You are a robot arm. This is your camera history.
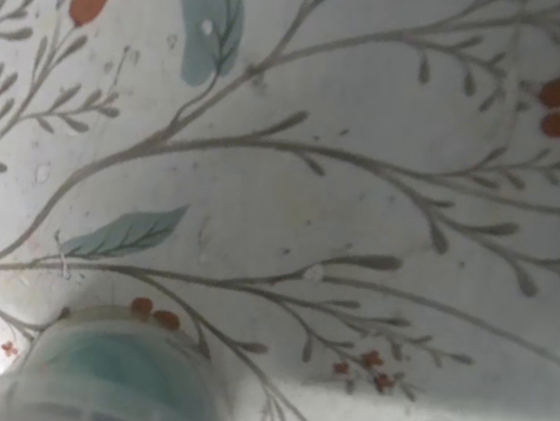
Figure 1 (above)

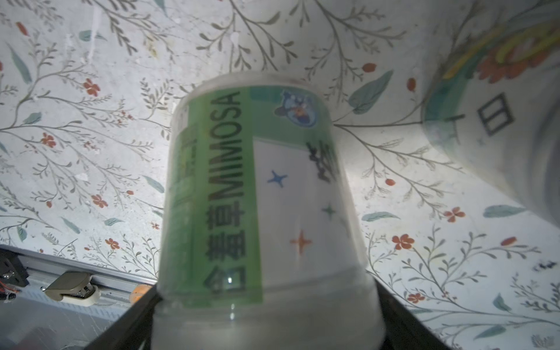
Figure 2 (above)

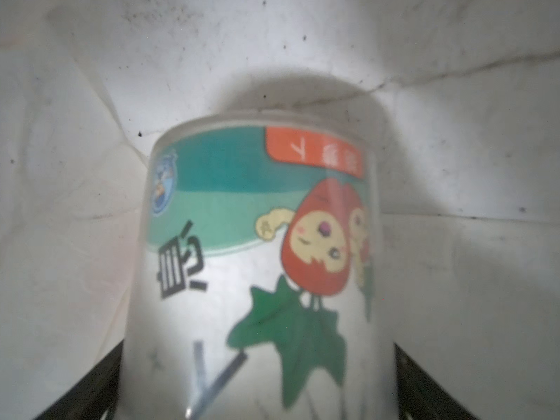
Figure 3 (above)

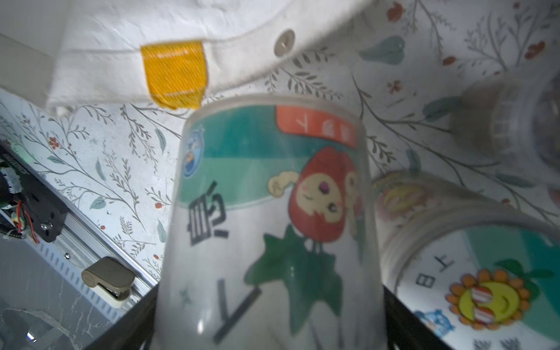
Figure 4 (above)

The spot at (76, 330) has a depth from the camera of 13.2 inches.
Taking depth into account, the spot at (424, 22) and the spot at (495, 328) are 7.1 inches apart.
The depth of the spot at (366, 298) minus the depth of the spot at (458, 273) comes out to -1.2 inches.
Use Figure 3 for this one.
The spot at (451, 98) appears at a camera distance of 3.2 inches.
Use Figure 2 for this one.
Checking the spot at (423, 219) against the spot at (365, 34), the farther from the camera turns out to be the spot at (423, 219).
